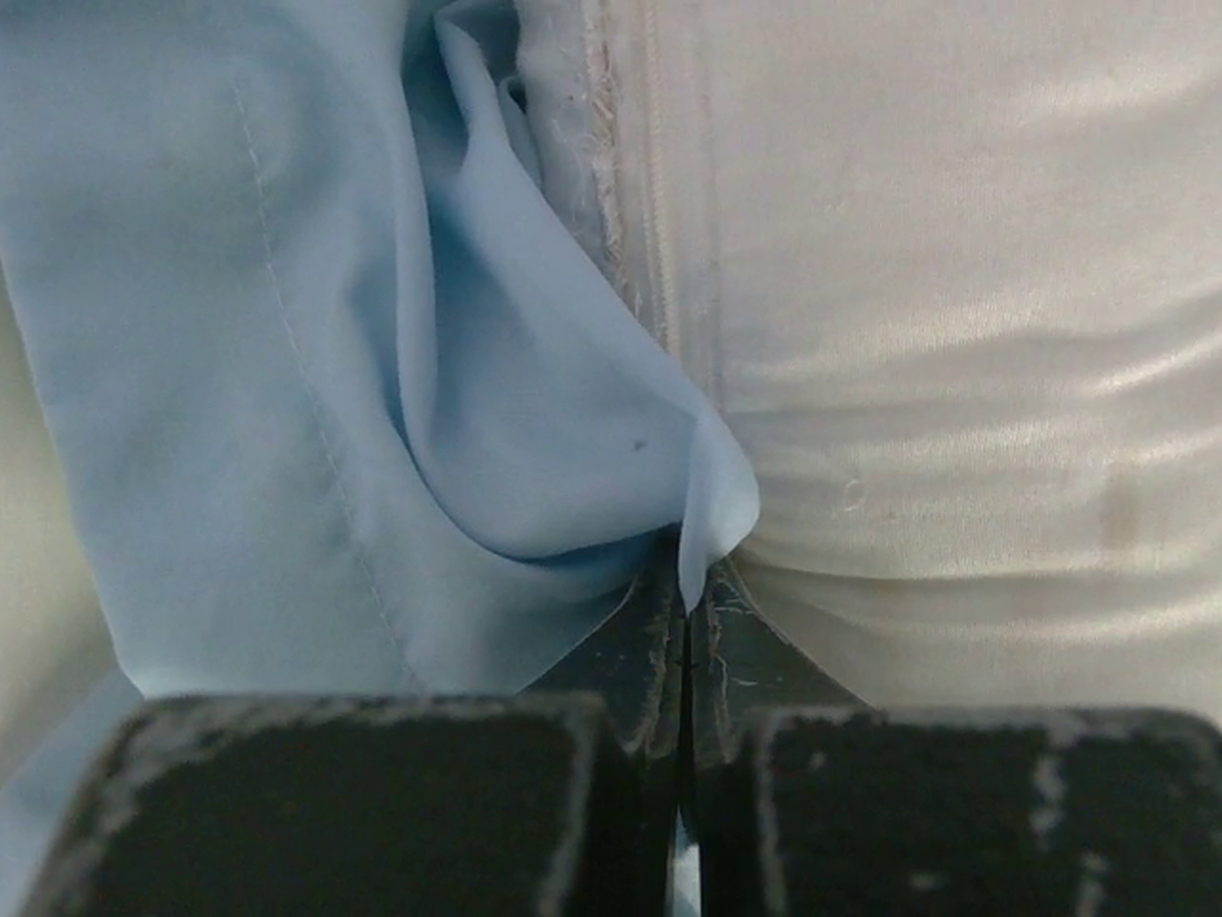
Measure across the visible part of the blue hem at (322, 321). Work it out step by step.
Physical span: about 8.5 cm
Opposite edges: (42, 408), (577, 244)
Span in the image = sqrt((577 - 42)^2 + (408 - 244)^2) = 560 px
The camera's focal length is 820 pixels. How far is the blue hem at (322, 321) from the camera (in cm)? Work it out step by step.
Depth = focal length * physical span / span in the image = 820 * 8.5 / 560 = 12.4 cm
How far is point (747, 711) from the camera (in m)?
0.076
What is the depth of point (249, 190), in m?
0.129
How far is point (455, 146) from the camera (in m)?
0.131
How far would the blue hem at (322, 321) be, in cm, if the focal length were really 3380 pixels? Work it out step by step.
Depth = focal length * physical span / span in the image = 3380 * 8.5 / 560 = 51.3 cm
